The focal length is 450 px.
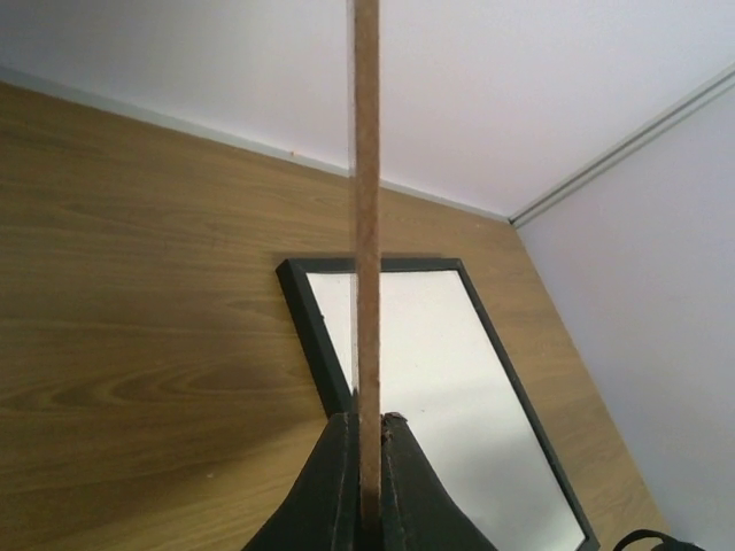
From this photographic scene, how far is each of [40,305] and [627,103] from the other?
922mm

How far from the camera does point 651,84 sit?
77.6 cm

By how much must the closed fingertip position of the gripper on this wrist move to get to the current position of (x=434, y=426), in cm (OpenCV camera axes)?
(7.8, 13.3, 41.9)

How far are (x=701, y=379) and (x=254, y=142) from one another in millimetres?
879

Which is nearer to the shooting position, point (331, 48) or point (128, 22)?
point (128, 22)

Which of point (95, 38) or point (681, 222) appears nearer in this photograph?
point (95, 38)

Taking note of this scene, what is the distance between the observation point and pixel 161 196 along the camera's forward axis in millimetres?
444

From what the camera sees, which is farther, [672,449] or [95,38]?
[672,449]

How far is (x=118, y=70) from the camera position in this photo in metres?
0.453

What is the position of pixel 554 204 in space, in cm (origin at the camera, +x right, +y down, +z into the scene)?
(43.3, -17.3, 103.2)

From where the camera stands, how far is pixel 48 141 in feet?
1.296

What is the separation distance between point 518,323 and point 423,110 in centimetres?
40.8

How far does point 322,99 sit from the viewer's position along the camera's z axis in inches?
22.52

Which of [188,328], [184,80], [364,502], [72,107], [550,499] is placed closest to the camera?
[364,502]

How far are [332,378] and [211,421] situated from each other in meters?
0.120

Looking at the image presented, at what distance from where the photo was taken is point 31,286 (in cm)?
32.9

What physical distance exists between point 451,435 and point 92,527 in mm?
365

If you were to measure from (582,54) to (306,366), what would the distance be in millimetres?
594

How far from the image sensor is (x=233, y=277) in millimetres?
452

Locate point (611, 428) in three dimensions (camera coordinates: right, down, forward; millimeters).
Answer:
(468, 283, 850)

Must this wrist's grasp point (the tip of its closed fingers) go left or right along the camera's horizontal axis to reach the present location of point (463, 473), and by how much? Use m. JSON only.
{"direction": "right", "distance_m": 0.109}

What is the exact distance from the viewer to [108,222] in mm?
394

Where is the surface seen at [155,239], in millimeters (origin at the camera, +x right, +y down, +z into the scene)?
(-195, -38, 416)

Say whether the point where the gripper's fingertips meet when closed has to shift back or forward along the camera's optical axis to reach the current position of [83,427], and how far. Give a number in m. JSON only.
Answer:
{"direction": "forward", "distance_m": 0.212}

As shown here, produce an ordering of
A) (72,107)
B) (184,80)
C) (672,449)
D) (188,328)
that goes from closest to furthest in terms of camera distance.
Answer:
(188,328)
(72,107)
(184,80)
(672,449)

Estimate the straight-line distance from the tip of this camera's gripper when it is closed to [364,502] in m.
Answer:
0.026

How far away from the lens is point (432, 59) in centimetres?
56.8
